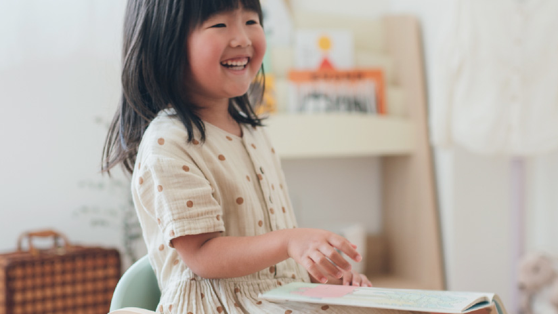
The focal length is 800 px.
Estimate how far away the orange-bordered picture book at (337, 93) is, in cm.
266.2
